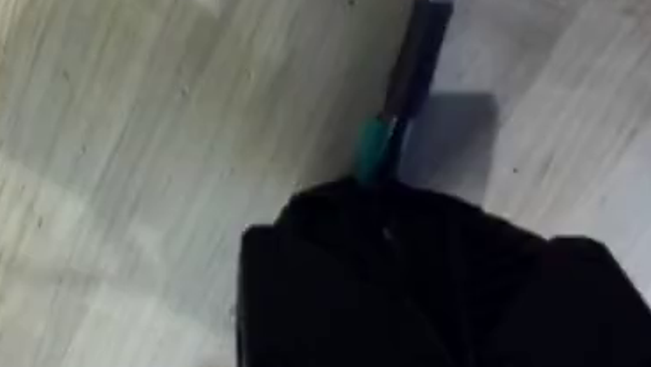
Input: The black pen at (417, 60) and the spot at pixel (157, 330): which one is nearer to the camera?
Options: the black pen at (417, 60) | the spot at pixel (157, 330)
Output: the black pen at (417, 60)
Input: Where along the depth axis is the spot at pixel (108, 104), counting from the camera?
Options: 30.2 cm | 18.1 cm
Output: 18.1 cm
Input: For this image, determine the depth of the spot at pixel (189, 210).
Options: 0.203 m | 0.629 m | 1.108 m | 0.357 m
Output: 0.203 m
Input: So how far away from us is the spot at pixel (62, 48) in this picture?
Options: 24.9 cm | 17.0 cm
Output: 17.0 cm
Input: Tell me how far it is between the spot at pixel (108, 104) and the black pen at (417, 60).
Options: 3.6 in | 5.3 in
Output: 3.6 in
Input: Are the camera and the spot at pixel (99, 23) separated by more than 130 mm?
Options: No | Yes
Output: Yes
